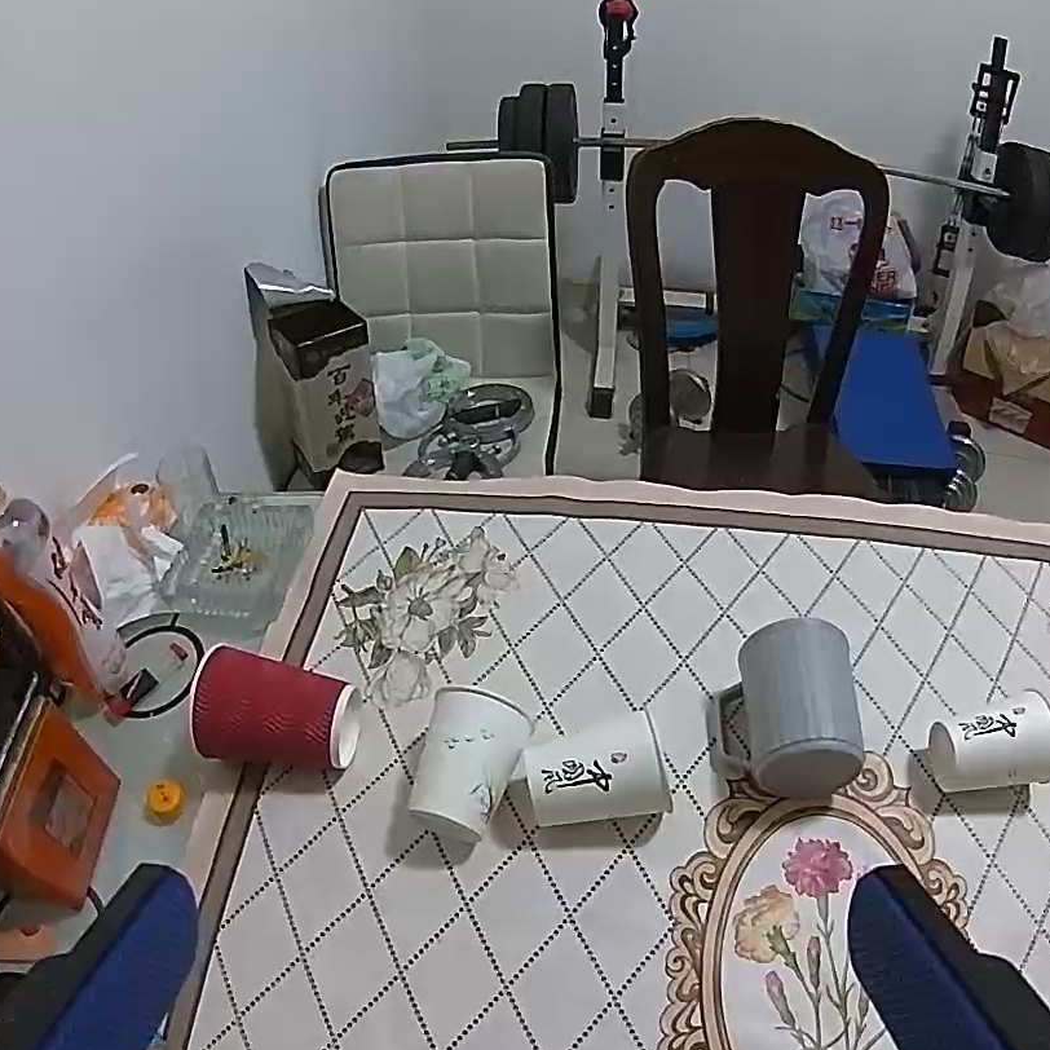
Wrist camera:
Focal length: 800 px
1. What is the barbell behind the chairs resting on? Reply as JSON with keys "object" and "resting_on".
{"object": "barbell", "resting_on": "upright rack stands"}
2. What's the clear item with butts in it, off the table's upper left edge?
a glass ashtray
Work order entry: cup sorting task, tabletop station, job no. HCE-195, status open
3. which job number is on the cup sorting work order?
The job number is HCE-195.
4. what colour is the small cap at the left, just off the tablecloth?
yellow-orange
5. What is the distance between the camera and the grey mug at pixel (795, 710)? Round it.
about 49 cm
6. In the real world, how wide is the white paper cup at pixel (463, 762)? Round it.
about 6 cm
